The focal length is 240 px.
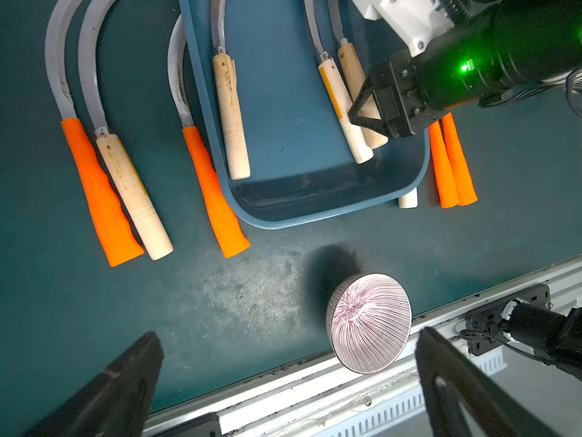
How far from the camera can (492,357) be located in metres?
0.445

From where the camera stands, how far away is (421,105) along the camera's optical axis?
0.217 meters

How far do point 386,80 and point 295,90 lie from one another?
11.9 cm

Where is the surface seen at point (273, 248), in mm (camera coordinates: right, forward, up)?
(-23, 313, -36)

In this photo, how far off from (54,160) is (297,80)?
278 mm

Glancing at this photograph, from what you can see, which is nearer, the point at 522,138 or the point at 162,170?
the point at 162,170

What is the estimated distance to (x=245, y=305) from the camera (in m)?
0.305

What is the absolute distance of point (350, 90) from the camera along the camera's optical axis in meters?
0.322

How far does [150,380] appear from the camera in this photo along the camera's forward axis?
8.4cm

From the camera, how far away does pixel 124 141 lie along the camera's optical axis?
9.94 inches

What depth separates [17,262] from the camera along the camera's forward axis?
228mm

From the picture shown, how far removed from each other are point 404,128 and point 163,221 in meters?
0.262

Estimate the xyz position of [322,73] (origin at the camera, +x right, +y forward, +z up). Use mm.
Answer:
(39, 305, 170)

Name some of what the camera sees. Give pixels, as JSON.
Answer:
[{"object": "tub", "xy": [311, 200]}]

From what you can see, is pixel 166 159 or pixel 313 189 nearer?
pixel 166 159

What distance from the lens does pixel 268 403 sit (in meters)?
0.318

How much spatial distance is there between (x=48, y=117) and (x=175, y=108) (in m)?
0.119

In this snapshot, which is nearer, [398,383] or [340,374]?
[340,374]
